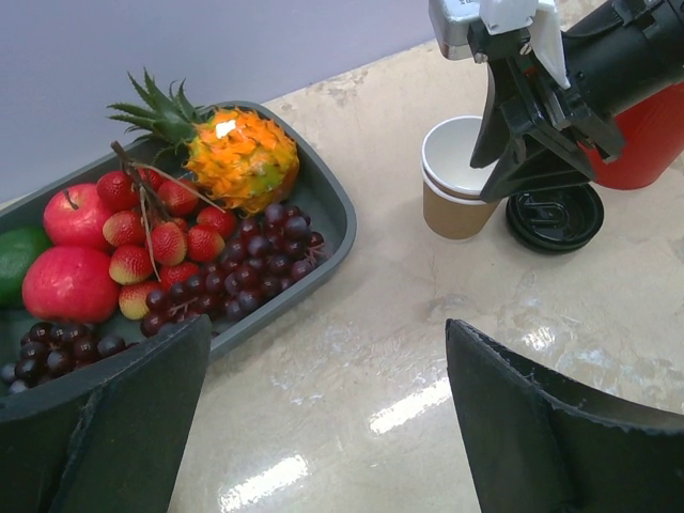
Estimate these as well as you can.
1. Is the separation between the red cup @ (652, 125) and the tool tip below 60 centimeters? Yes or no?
yes
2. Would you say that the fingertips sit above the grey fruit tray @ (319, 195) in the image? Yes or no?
no
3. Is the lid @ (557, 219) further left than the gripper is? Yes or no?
no
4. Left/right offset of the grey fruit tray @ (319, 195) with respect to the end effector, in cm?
left 2.2 centimeters
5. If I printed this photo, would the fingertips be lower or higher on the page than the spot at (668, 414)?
higher
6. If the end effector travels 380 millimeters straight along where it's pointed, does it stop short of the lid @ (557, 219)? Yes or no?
no
